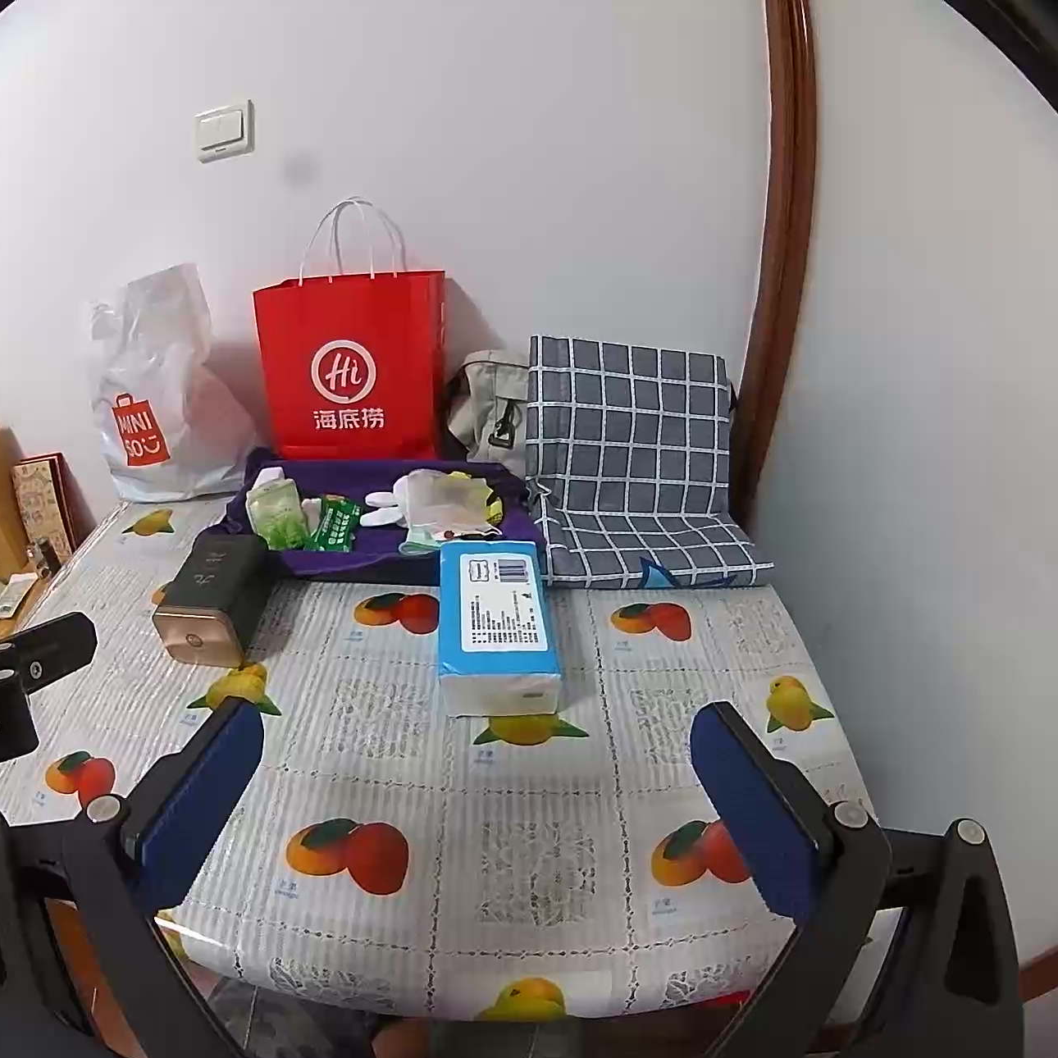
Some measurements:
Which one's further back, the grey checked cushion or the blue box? The grey checked cushion
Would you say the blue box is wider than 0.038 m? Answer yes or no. Yes
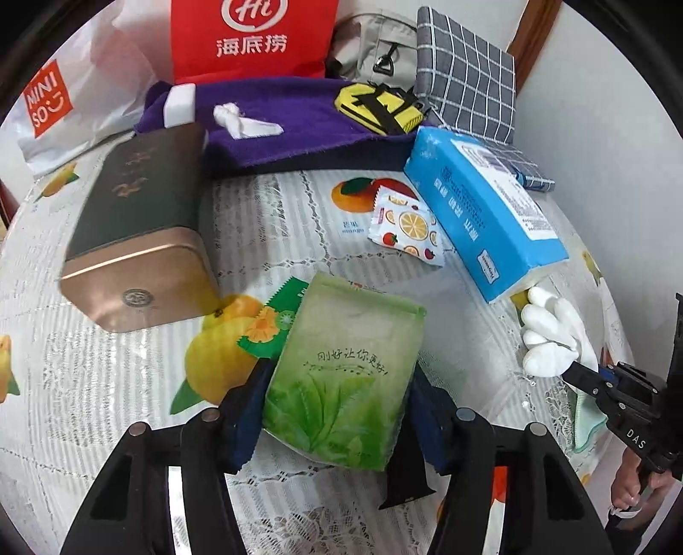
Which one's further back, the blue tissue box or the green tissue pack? The blue tissue box
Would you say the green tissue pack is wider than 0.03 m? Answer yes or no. Yes
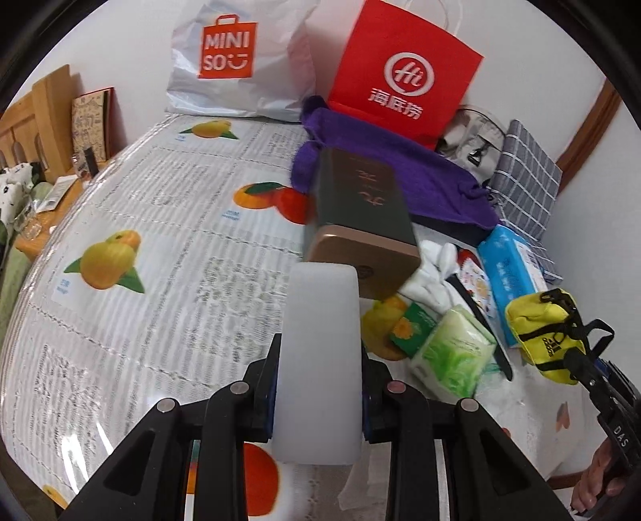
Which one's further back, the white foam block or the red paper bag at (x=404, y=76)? The red paper bag
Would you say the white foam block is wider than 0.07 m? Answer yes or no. No
